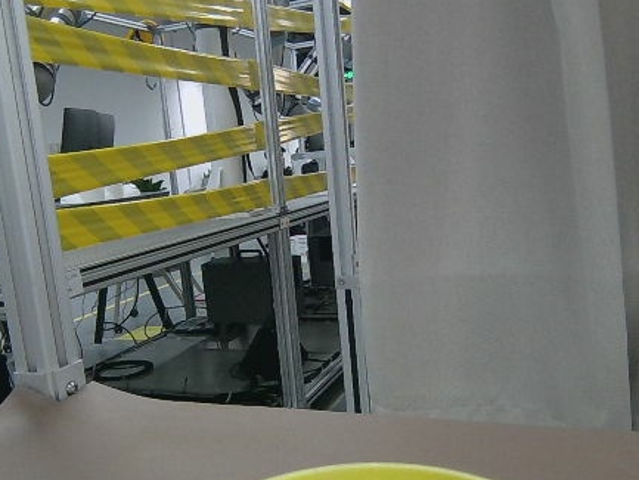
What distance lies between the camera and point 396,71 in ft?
2.988

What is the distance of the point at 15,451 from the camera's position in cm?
38.7

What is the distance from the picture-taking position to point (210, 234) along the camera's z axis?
6.019 feet

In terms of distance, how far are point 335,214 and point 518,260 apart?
0.886ft

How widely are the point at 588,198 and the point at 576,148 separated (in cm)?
6.1

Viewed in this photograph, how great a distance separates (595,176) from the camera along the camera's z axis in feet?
2.674

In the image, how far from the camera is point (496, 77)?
87.8cm

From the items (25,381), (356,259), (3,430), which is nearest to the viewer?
(3,430)

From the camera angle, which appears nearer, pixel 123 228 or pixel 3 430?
pixel 3 430

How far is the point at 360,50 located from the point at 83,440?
66.7 cm

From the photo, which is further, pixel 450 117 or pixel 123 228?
pixel 123 228

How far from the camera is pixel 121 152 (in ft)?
5.189

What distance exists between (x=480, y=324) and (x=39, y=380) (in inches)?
25.04

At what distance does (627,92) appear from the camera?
837mm

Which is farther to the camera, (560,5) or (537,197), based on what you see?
(537,197)

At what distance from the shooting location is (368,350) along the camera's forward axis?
3.179 feet

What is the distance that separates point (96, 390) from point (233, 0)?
1.868 m

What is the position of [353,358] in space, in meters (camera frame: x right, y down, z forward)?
(0.051, 0.179, 1.028)

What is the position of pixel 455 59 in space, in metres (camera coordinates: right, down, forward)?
(0.174, -0.230, 0.898)

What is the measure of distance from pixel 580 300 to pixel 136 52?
4.044 ft

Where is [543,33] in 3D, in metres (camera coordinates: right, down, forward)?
(0.268, -0.247, 0.842)

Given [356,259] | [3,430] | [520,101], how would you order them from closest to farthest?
[3,430] → [520,101] → [356,259]

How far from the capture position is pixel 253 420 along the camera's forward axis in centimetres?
40.7
